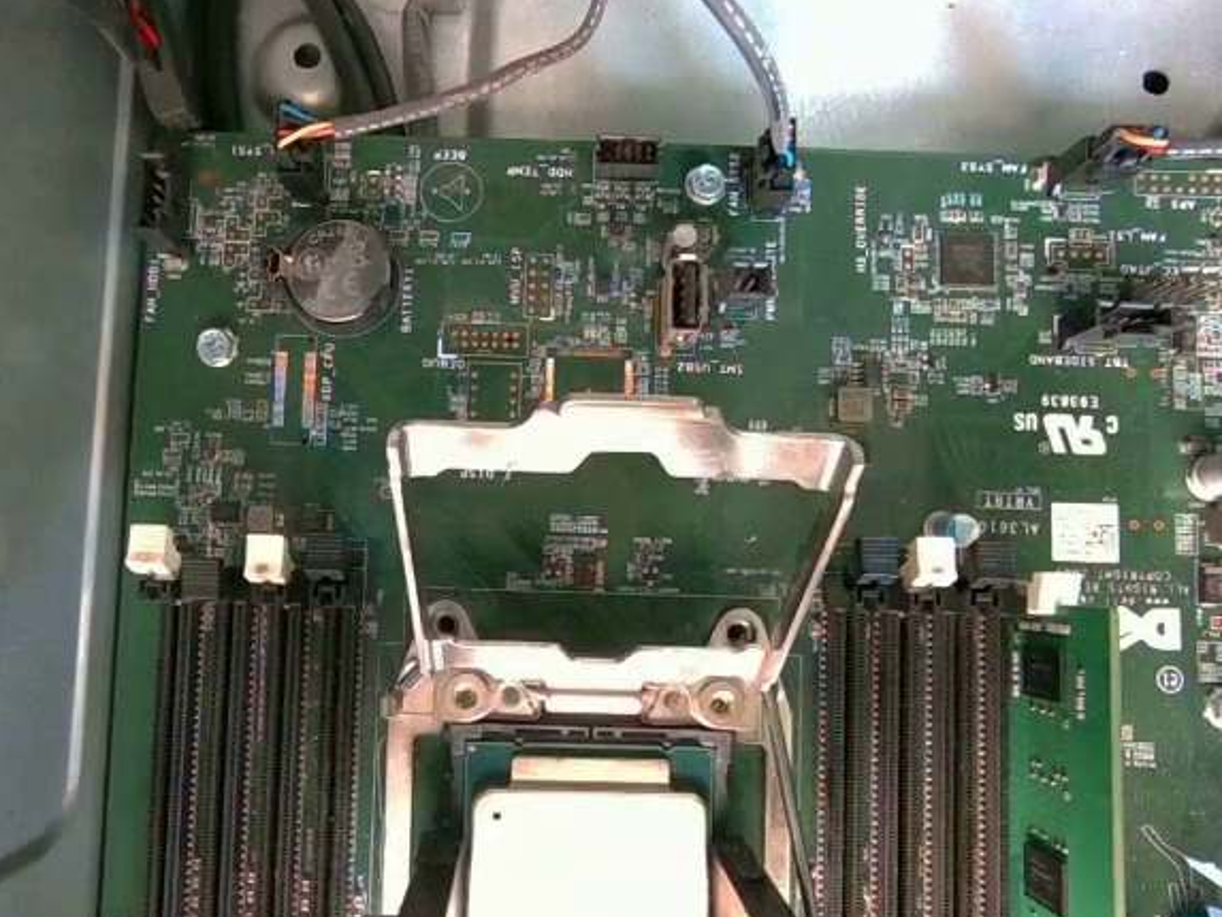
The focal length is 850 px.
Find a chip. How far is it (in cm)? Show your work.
Location: (962, 252)
Endpoints: (939, 261), (994, 261)
Apparent size = 994 − 939 = 55 px
Real size ≈ 1.1 cm
Depth = focal length × real size ÷ apparent size = 850 × 1.1 ÷ 55 = 17.0 cm
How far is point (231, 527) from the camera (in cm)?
16.2
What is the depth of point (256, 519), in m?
0.161
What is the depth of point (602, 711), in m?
0.153
